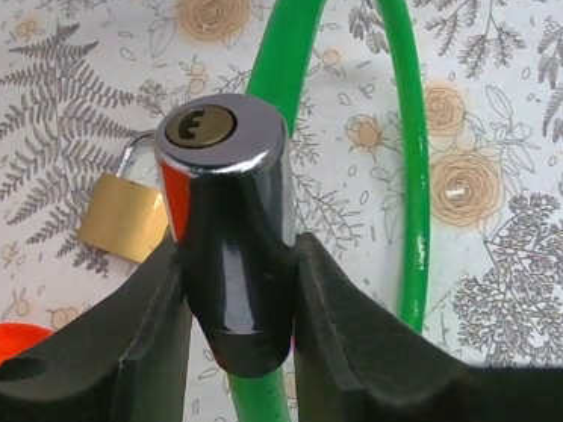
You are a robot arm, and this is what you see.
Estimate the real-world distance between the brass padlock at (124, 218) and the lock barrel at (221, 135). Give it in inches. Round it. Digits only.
10
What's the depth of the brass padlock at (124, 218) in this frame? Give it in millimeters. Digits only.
341
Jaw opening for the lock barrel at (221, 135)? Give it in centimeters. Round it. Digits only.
2
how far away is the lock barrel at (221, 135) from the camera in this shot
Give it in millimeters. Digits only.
102
